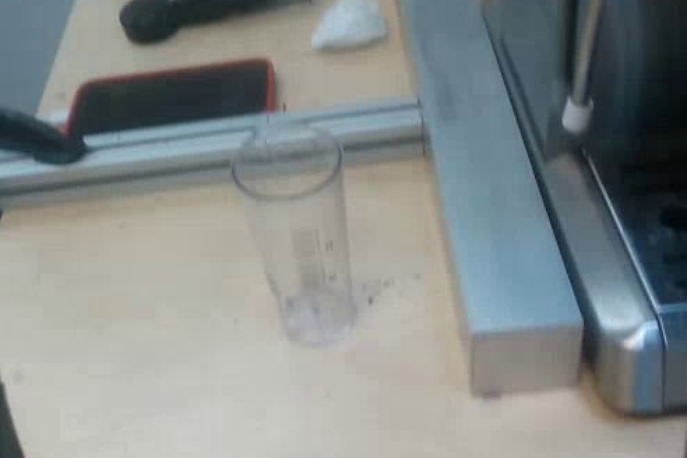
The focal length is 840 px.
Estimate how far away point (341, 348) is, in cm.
45.3
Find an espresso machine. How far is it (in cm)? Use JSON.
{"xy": [662, 81], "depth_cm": 43.4}
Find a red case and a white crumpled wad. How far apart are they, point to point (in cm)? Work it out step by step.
Red case: at (172, 95), depth ≈ 61.1 cm
White crumpled wad: at (349, 18), depth ≈ 64.6 cm
Gap in the image plane ≈ 14.4 cm
Depth gap = 64.6 − 61.1 = 3.5 cm
Distance = √(gap in the image plane² + depth gap²) = √(14.4² + 3.5²) = 14.8 cm
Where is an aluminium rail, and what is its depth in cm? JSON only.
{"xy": [144, 151], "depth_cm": 55.0}
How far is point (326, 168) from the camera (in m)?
0.410
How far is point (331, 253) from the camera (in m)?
0.409
